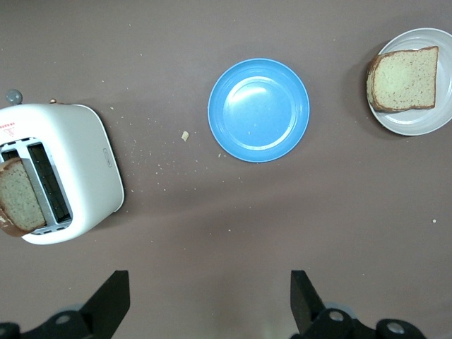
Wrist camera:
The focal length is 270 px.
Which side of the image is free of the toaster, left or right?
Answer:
right
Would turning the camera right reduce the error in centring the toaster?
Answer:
no
